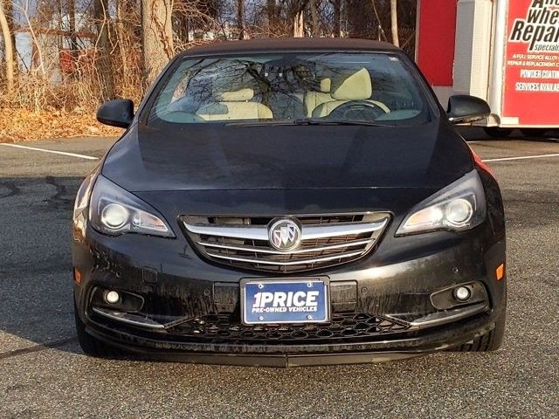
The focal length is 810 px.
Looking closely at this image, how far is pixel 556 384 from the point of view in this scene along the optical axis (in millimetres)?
3330

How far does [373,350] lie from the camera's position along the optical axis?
311cm

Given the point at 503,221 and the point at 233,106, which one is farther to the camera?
the point at 233,106

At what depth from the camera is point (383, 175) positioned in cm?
335

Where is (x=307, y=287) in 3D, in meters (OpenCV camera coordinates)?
(0.11, 0.29, 3.03)

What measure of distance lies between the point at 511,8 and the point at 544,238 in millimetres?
7286

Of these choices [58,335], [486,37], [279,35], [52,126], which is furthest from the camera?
[279,35]

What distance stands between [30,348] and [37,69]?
1433cm

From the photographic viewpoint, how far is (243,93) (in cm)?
448

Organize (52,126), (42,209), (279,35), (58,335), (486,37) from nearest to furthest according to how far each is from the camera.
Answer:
(58,335), (42,209), (486,37), (52,126), (279,35)

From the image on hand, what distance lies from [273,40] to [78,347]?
2.34 meters

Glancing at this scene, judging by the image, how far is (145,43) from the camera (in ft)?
53.5

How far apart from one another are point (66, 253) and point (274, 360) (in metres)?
2.99

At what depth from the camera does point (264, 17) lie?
27.1 meters

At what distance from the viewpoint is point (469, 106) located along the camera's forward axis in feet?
15.4

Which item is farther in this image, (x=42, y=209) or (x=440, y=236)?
(x=42, y=209)

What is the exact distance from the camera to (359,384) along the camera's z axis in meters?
3.35

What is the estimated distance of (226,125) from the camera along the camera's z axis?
162 inches

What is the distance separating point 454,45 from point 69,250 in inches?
353

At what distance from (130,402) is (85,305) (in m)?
0.44

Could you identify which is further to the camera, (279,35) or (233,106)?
(279,35)

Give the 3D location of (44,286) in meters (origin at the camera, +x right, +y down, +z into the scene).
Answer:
(-1.42, 0.47, 4.86)

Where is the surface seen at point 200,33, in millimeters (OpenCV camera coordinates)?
(-1877, -4178, 19141)
